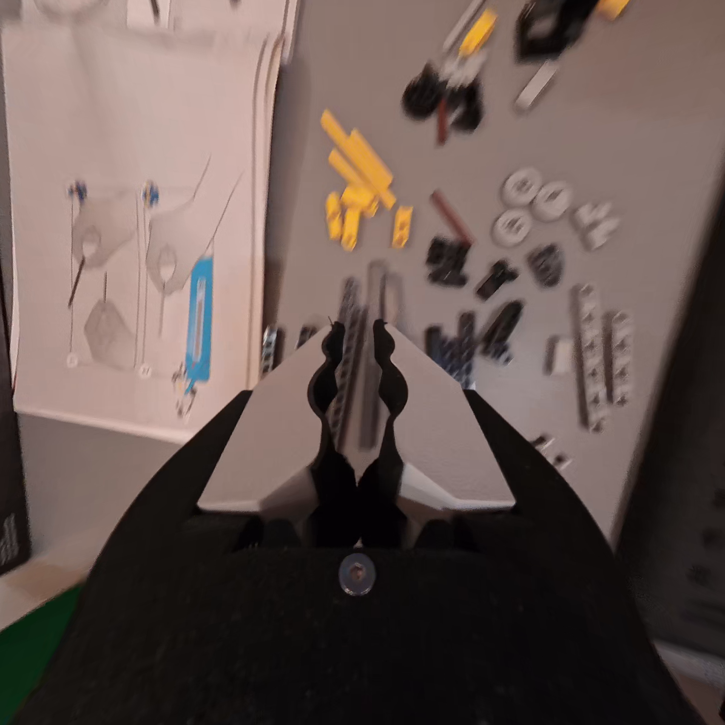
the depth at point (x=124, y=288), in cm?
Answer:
21.3 centimetres.
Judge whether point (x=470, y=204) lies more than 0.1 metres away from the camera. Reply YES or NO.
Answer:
YES.
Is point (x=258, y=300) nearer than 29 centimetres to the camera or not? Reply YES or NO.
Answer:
YES.
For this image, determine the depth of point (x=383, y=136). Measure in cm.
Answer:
18.9 centimetres.
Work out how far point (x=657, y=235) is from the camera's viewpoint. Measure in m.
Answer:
0.176 metres.
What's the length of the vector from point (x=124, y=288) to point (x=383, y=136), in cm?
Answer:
20.2 centimetres.
